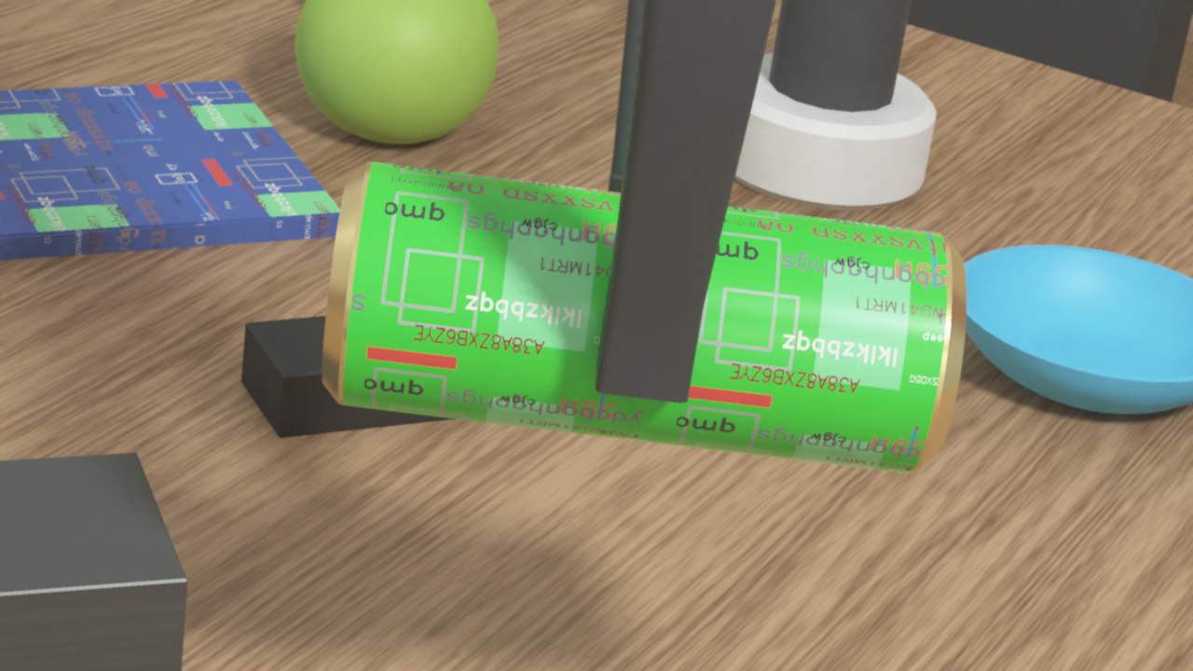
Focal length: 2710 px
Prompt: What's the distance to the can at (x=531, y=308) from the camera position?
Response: It's roughly 56.4 cm from the lens.

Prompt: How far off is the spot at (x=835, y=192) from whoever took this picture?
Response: That's 102.4 cm.

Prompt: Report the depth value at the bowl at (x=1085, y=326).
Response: It's roughly 95.3 cm from the lens.

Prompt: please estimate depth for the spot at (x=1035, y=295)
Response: Roughly 95.5 cm from the viewpoint.

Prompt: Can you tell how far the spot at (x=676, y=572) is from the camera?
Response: 77.9 cm or so.

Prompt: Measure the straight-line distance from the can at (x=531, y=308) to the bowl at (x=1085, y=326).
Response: The distance is about 43.1 cm.

